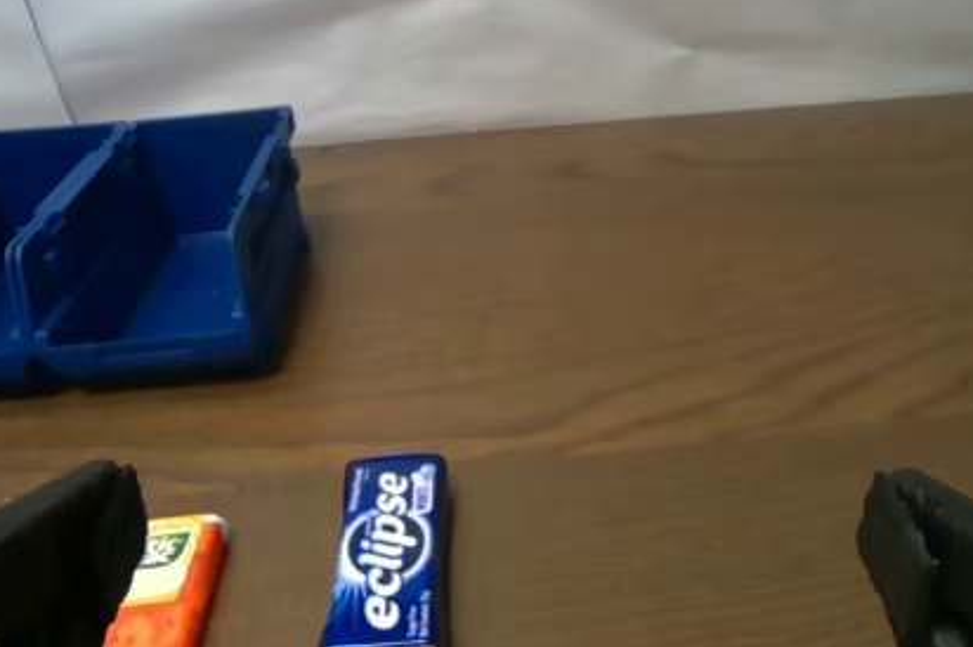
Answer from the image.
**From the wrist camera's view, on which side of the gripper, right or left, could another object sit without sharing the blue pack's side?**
right

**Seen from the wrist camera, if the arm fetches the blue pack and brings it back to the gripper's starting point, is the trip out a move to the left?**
yes

